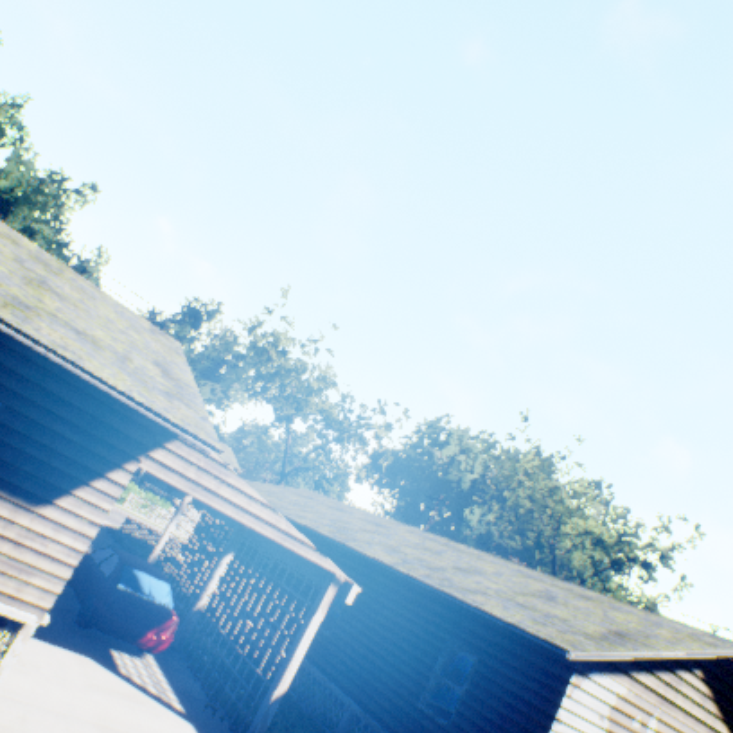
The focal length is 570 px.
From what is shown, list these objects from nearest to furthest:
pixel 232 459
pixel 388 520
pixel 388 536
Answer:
pixel 388 536 → pixel 388 520 → pixel 232 459

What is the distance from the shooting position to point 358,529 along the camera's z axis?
19.4 m

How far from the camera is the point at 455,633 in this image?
13.1 metres

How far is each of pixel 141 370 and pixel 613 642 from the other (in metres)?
10.1

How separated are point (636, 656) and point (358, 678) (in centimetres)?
681

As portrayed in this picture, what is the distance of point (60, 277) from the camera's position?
11344 millimetres

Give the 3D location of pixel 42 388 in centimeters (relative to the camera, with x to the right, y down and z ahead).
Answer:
(-477, 36, 812)

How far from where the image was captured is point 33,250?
11.9 metres

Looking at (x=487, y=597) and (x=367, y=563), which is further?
(x=367, y=563)

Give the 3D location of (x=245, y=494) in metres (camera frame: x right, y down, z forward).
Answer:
(-2.16, 2.31, 9.85)

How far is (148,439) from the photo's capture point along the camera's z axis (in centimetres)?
894

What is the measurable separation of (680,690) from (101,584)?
13.3 m

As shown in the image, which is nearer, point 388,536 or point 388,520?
point 388,536

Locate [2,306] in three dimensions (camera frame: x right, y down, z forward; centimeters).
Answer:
(-468, -74, 717)

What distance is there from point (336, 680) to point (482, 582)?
188 inches

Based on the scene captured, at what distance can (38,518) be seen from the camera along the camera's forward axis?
26.3ft

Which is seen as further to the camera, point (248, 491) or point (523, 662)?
point (523, 662)

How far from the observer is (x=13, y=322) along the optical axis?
272 inches

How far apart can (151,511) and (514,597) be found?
36513 millimetres

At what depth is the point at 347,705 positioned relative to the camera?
45.9ft

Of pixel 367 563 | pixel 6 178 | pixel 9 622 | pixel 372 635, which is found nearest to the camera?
pixel 9 622

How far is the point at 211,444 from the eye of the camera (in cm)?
818

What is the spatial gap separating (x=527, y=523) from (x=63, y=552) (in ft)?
198
